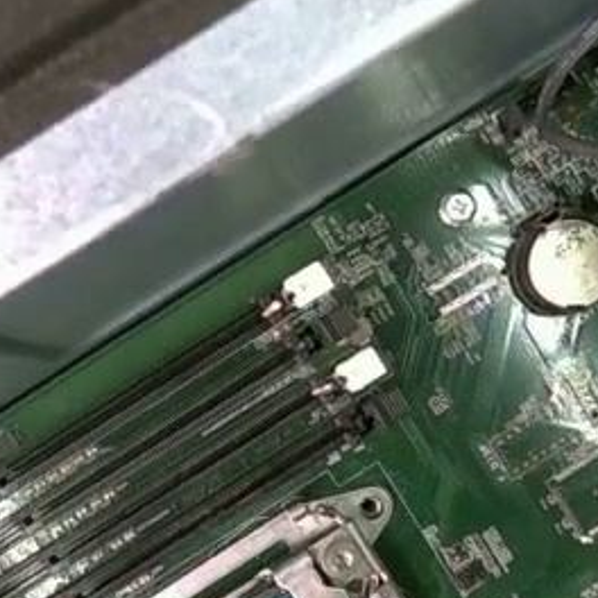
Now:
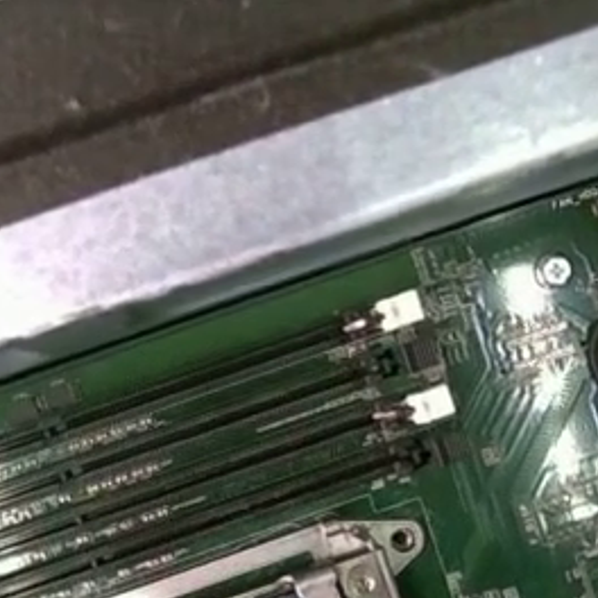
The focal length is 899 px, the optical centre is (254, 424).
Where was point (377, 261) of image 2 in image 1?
[280, 240]
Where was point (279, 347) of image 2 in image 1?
[204, 348]
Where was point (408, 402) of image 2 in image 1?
[339, 372]
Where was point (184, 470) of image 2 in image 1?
[140, 489]
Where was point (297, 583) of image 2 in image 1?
[276, 574]
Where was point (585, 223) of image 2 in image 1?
[477, 152]
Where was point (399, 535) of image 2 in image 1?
[367, 503]
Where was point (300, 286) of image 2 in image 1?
[210, 283]
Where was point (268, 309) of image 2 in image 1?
[184, 313]
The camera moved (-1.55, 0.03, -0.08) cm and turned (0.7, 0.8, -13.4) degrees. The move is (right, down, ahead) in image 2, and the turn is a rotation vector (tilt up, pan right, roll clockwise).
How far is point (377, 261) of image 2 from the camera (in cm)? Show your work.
Match in image 1: (280, 240)
Lens distortion: small
With the camera's turn undone = (280, 240) rotated by (-0.7, -0.8, 13.4) degrees = (308, 261)
Shift in x = 308 − 377 = -69 px
Pixels from centre = 308 − 254 = 54 px
Depth = (focal length × move right − pixels from centre × move ahead) ÷ shift = (899 × (-1.55) − 54 × (-0.08)) ÷ (-69) = (-1393.45 − (-4.32)) ÷ (-69) = -1389.13 ÷ (-69) = 20.1 cm
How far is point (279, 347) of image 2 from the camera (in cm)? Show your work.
Match in image 1: (204, 348)
Lens distortion: small
With the camera's turn undone = (204, 348) rotated by (-0.7, -0.8, 13.4) degrees = (209, 348)
Shift in x = 209 − 279 = -70 px
Pixels from centre = 209 − 254 = -45 px
Depth = (focal length × move right − pixels from centre × move ahead) ÷ shift = (899 × (-1.55) − (-45) × (-0.08)) ÷ (-70) = (-1393.45 − 3.6) ÷ (-70) = -1397.05 ÷ (-70) = 20.0 cm
